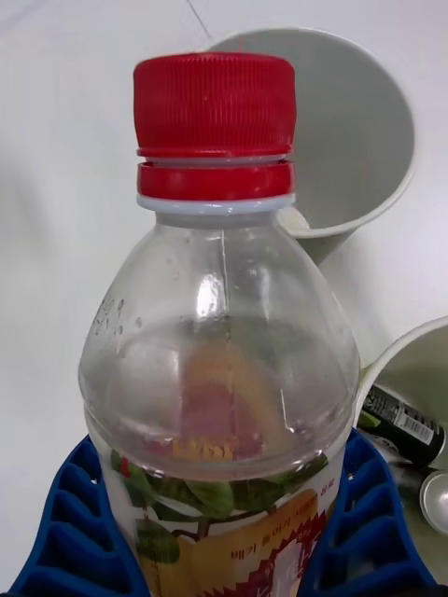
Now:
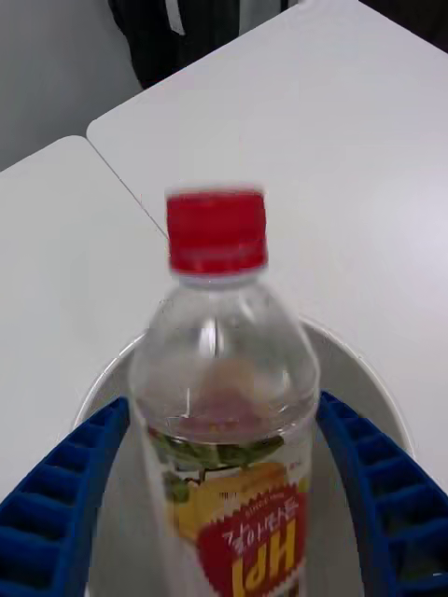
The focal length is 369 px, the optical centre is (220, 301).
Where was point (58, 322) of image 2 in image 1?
[118, 115]
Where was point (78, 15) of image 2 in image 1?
out of view
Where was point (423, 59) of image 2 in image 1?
out of view
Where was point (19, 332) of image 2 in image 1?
[82, 115]
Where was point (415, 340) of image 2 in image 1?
[422, 190]
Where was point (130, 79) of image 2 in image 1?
out of view
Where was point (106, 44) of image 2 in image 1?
out of view
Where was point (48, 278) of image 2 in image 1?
[114, 78]
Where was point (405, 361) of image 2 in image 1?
[410, 203]
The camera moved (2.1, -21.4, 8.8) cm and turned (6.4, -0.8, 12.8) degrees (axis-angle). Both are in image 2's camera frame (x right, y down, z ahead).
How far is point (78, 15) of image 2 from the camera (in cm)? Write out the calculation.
Same point in image 1: out of view, so can't triangulate
Depth ≈ 100.3 cm
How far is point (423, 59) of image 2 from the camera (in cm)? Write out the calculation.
Same point in image 1: out of view, so can't triangulate
Depth ≈ 65.0 cm
